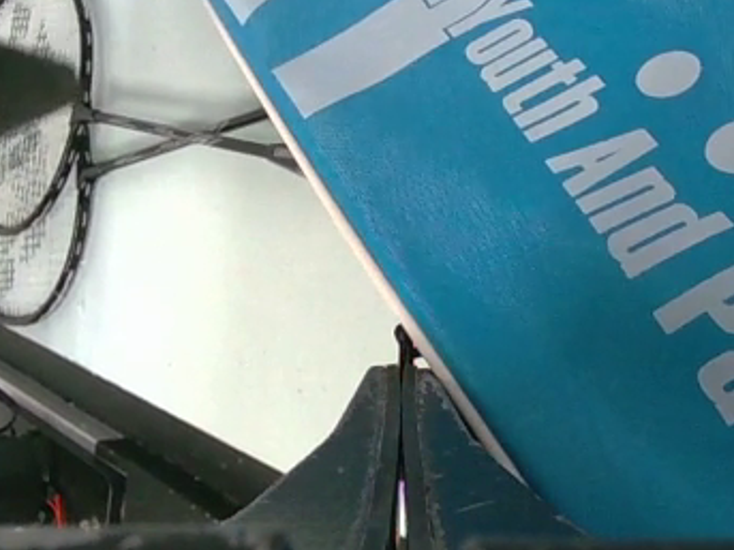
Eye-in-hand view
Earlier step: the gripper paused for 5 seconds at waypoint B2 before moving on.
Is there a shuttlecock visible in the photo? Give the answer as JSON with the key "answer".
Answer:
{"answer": "no"}
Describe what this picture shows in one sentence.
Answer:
A dark gripper points at the edge of a blue item with large pale lettering, lying on a white surface beside two rackets with crossed shafts.
Tell me how far into the scene the spot at pixel [679, 210] sits, measured from the camera. I need it in inches.
Answer:
6.2 inches.
Is the spot at pixel [78, 358] nearer the camera than the spot at pixel [334, 88], or is it the reverse?
Answer:
The spot at pixel [334, 88].
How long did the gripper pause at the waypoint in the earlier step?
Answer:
5 seconds
Find the depth of the spot at pixel [251, 454]. I need it in inches.
Answer:
17.3 inches.
Which is at less depth: the racket heads at [26, 172] or the point at [677, 88]?
Answer:
The point at [677, 88].
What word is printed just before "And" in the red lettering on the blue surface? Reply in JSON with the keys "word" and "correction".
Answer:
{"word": "Youth", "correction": "The lettering is pale grey or white, not red."}
